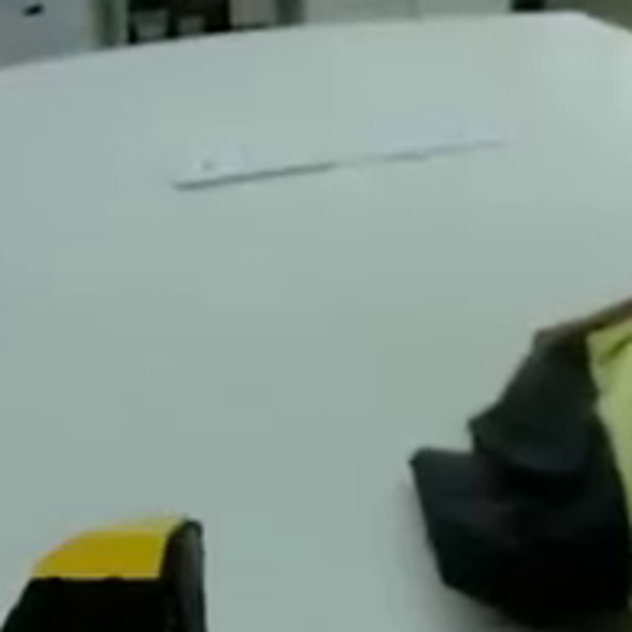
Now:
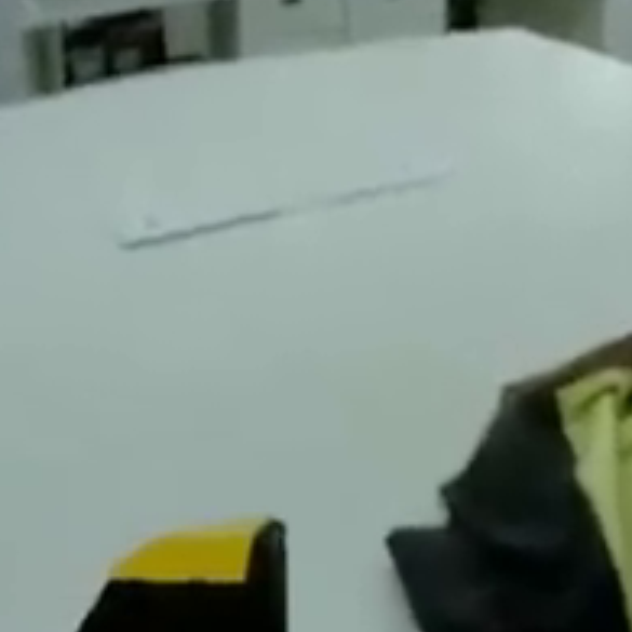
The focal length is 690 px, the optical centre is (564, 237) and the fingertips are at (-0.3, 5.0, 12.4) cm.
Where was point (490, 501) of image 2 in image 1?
[514, 432]
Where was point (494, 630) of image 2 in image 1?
[509, 543]
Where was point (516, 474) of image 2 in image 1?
[541, 409]
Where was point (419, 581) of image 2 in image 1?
[437, 498]
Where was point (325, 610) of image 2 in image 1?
[343, 527]
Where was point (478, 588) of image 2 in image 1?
[496, 504]
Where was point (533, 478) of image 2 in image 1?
[556, 412]
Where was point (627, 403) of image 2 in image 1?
out of view
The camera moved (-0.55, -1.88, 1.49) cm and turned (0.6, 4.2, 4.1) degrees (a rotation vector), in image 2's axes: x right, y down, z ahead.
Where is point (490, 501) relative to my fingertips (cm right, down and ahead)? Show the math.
Same point in image 1: (514, 432)
Lens distortion: too large to triangulate
Depth ≈ 23.9 cm
Right of the camera ≈ -2.7 cm
Down from the camera ≈ 9.7 cm
From the fingertips = (right, down, depth) - fingertips = (-2.7, 9.7, 23.9) - (-0.3, 5.0, 12.4) = (-2.4, 4.7, 11.5) cm
If I closed now, would that point be between the fingertips? no
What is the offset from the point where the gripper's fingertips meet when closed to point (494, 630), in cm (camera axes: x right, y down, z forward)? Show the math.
Same point in image 1: (509, 543)
Lens distortion: too large to triangulate
Depth ≈ 18.2 cm
Right of the camera ≈ -2.1 cm
Down from the camera ≈ 11.8 cm
From the fingertips = (right, down, depth) - fingertips = (-2.1, 11.8, 18.2) - (-0.3, 5.0, 12.4) = (-1.8, 6.8, 5.8) cm
If I closed now, would that point be between the fingertips? no
